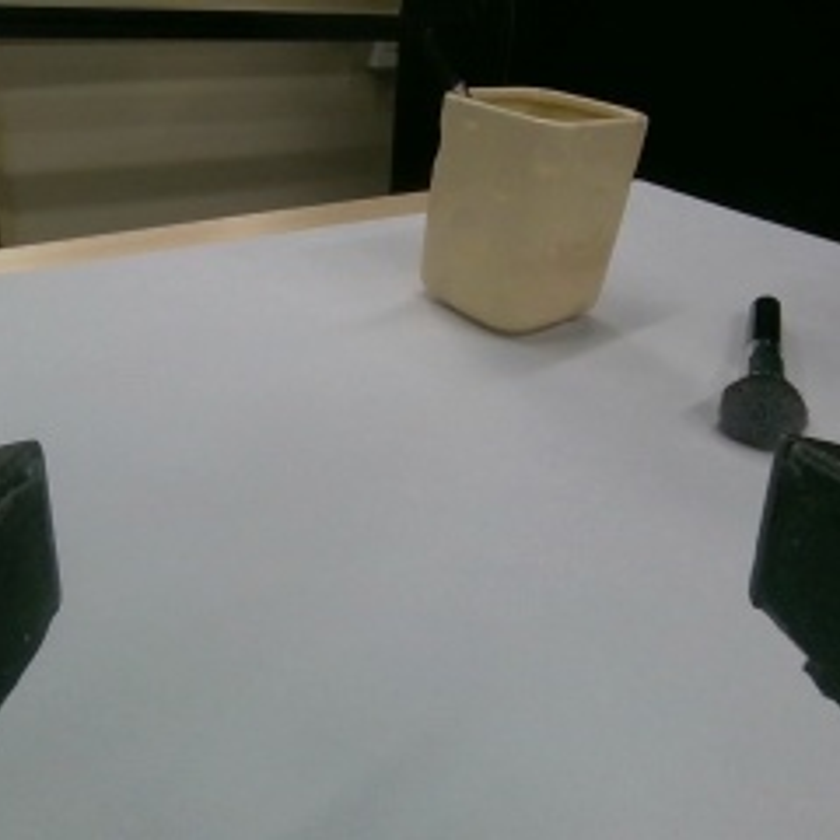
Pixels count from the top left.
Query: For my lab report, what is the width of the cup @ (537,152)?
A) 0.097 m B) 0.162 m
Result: A
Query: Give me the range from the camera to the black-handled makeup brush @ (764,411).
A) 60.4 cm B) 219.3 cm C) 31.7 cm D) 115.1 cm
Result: C
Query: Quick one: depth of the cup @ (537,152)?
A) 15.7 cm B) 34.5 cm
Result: B
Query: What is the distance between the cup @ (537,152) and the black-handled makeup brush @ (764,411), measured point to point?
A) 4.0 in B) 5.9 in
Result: B
